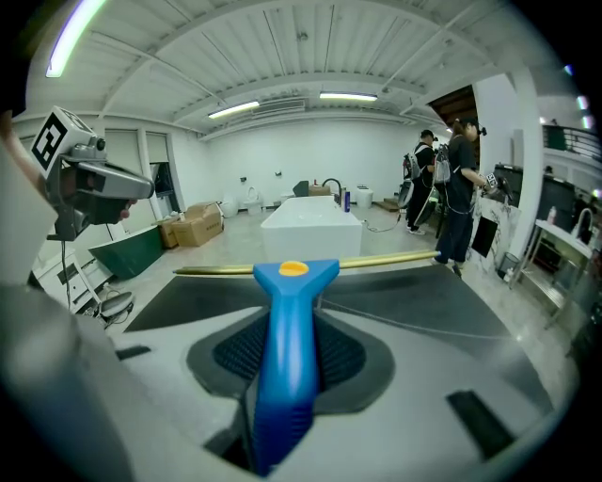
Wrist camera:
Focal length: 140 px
Query: For the surface at <172, 268> and the surface at <398, 145>, whose distance to the camera is larger?
Result: the surface at <398, 145>
Query: Would the surface at <281, 162> be farther from the viewpoint than the surface at <392, 230>? Answer yes or no.
Result: yes
Query: Checking: how far is the surface at <287, 145> from the surface at <172, 268>? Measure in feet.
Result: 12.6 feet
Query: Between the surface at <350, 163> and the surface at <281, 162>, how far is it? Measure in feet.
Result: 6.3 feet
